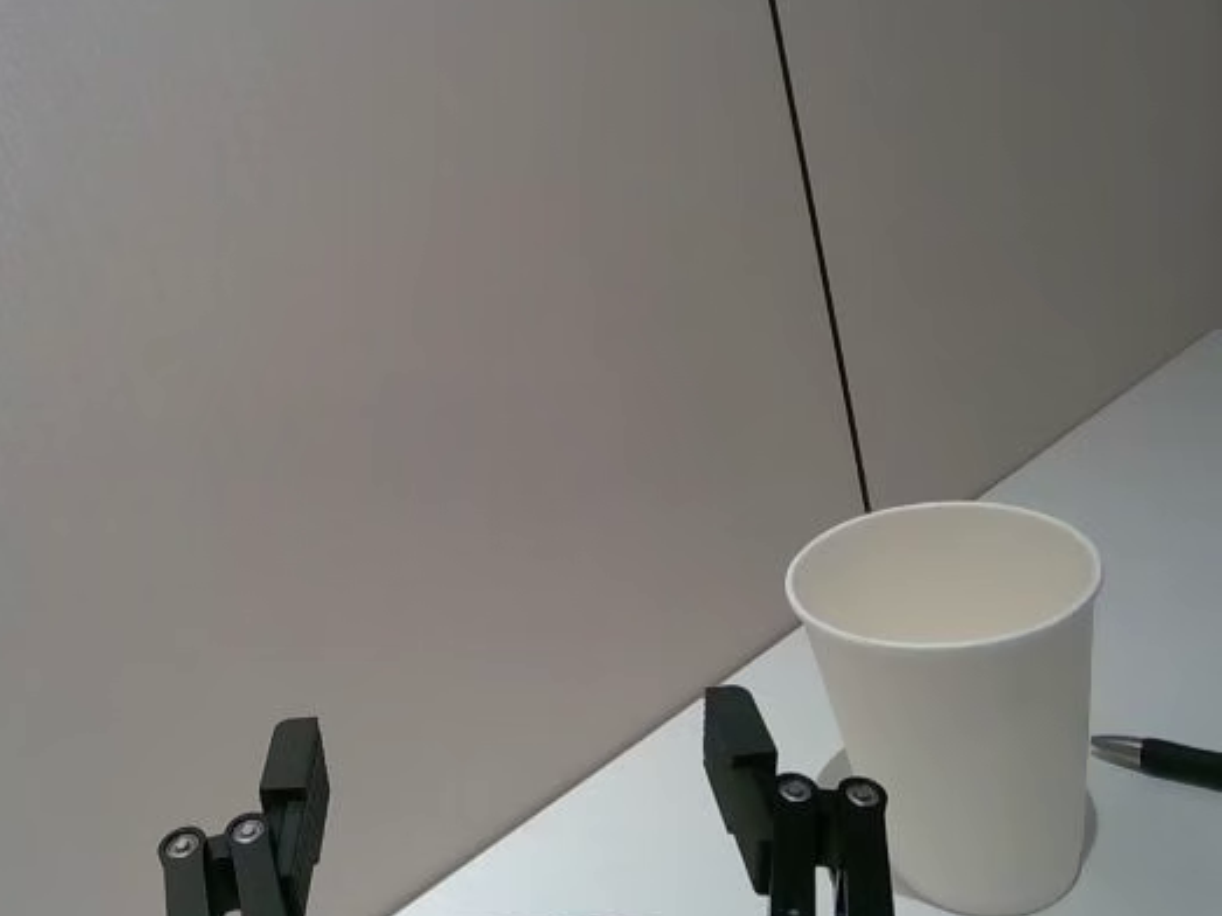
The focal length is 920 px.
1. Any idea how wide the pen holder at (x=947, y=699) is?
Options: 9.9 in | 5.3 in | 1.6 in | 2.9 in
2.9 in
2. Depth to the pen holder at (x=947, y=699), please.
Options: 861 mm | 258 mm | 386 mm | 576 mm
258 mm
